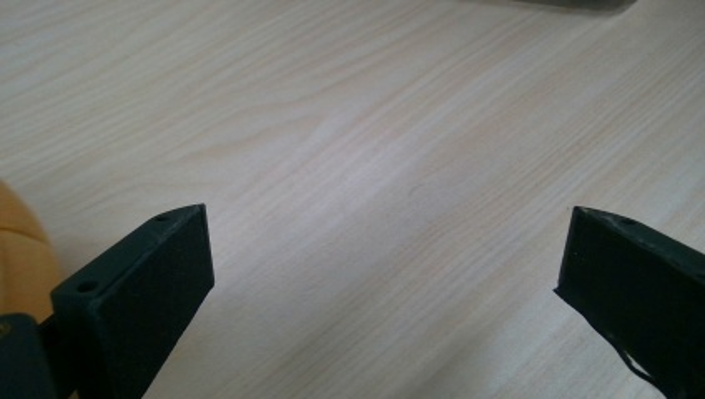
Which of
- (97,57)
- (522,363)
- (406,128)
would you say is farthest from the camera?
(97,57)

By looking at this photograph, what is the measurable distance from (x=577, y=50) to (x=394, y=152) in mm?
124

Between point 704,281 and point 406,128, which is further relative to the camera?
point 406,128

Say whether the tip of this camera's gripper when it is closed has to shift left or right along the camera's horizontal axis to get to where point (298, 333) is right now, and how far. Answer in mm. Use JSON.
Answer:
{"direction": "left", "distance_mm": 30}

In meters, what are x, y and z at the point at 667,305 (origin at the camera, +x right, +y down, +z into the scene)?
(0.056, 0.019, 0.063)

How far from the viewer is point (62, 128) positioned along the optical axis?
18.0 centimetres

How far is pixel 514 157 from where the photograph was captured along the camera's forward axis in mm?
163

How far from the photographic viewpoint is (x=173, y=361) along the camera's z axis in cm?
12.6

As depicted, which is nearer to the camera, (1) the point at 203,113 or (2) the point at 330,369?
(2) the point at 330,369

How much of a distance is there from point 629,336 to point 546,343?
6.2cm

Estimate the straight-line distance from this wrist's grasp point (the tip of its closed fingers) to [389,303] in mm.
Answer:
39

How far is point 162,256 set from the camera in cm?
6.8

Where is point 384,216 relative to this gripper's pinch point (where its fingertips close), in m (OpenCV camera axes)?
(0.004, 0.001, 0.038)

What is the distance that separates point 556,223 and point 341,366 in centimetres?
10.2

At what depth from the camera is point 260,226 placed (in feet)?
0.493

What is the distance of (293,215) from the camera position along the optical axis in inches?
5.99

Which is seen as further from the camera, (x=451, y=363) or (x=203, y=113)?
(x=203, y=113)

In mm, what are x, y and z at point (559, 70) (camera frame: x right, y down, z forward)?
(110, -68, 189)

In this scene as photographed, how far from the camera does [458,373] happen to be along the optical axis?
4.79 inches

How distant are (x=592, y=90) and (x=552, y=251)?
9.6 cm

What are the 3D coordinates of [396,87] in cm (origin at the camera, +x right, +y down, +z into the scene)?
(2.4, -5.8, 18.6)

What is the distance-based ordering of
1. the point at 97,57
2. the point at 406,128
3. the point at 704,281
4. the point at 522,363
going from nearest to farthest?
the point at 704,281
the point at 522,363
the point at 406,128
the point at 97,57

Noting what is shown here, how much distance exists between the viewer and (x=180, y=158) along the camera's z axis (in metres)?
0.169

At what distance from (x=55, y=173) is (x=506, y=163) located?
0.681 feet

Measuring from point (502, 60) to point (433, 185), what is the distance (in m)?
0.090

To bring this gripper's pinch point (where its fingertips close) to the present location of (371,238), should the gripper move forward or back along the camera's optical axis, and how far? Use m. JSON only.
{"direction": "forward", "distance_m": 0.034}

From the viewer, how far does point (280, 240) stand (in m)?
0.147
